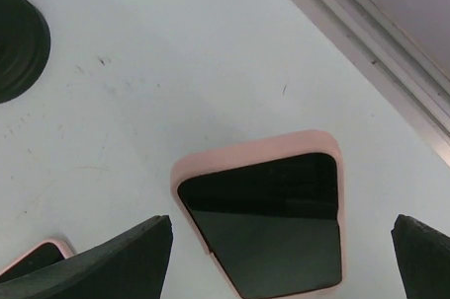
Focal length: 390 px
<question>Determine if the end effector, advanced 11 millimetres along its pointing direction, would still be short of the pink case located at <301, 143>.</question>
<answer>yes</answer>
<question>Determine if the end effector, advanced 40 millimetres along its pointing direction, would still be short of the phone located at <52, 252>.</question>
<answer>yes</answer>
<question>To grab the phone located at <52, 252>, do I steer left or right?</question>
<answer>left</answer>
